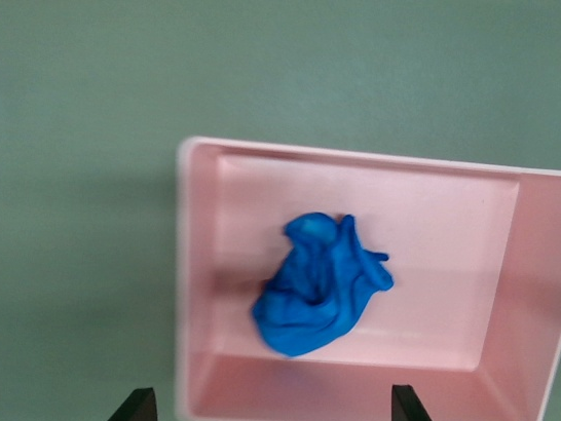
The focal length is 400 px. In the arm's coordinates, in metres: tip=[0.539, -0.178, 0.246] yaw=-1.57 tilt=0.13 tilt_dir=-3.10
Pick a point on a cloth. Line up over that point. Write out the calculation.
Cloth: pixel (316, 297)
Going straight down, the gripper lands at: (285, 247)
Gap right in the picture ≈ 0.030 m
Gap up in the picture ≈ -0.045 m
Picture right, in the arm's axes = (cos(yaw), sin(yaw)) = (cos(-1.57), sin(-1.57)) = (0.001, -1.000)
Picture up, in the arm's axes = (-sin(yaw), cos(yaw)) = (1.000, 0.001)
Move = gap right × picture right + gap up × picture up = 0.030 × (0.001, -1.000) + (-0.045) × (1.000, 0.001) = (-0.045, -0.030) m
New position = tip + move = (0.539, -0.178) + (-0.045, -0.030) = (0.494, -0.208) m
Distance to move = √((-0.045)² + (-0.030)²) = 0.054 m
Lined up to begin with (within 0.02 m)? 0.054 ≥ 0.02, so no
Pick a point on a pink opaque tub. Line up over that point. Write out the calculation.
Pink opaque tub: pixel (488, 243)
Going straight down, the gripper lands at: (285, 247)
Gap right in the picture ≈ 0.207 m
Gap up in the picture ≈ 0.000 m
Picture right, in the arm's axes = (cos(yaw), sin(yaw)) = (cos(-1.57), sin(-1.57)) = (0.001, -1.000)
Picture up, in the arm's axes = (-sin(yaw), cos(yaw)) = (1.000, 0.001)
Move = gap right × picture right + gap up × picture up = 0.207 × (0.001, -1.000) + 0.000 × (1.000, 0.001) = (0.000, -0.207) m
New position = tip + move = (0.539, -0.178) + (0.000, -0.207) = (0.539, -0.385) m
Distance to move = √(0.000² + (-0.207)²) = 0.207 m
Lined up to begin with (within 0.02 m)? 0.207 ≥ 0.02, so no
